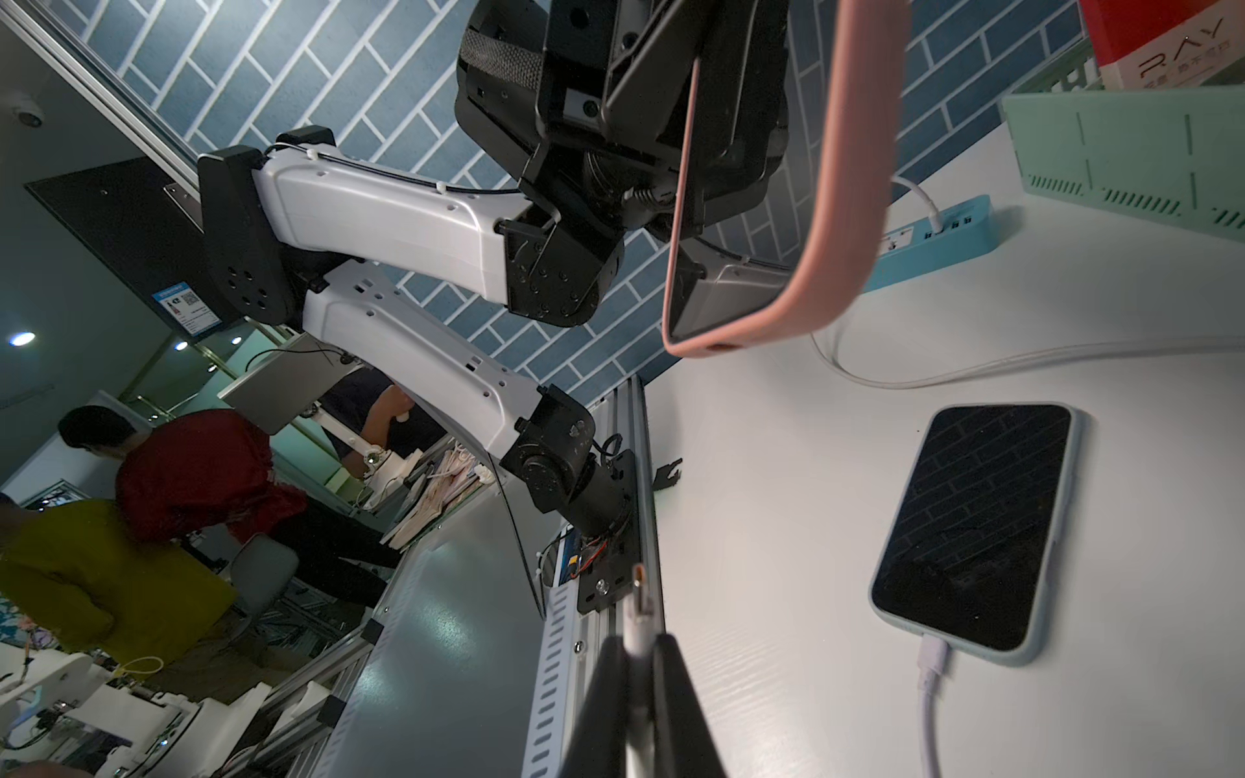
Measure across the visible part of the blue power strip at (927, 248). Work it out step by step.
Physical size ≈ 4.8 cm
Edge pixels: (918, 221), (935, 270)
Size in the image = √((935 - 918)² + (270 - 221)²) = 52 px
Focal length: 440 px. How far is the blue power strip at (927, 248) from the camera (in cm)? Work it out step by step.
Distance = focal length · physical size / size in the image = 440 · 4.8 / 52 = 40.6 cm
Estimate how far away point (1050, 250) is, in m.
0.349
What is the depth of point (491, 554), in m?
0.598
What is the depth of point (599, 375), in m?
0.709
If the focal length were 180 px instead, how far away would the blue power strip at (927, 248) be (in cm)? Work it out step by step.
Distance = focal length · physical size / size in the image = 180 · 4.8 / 52 = 16.6 cm
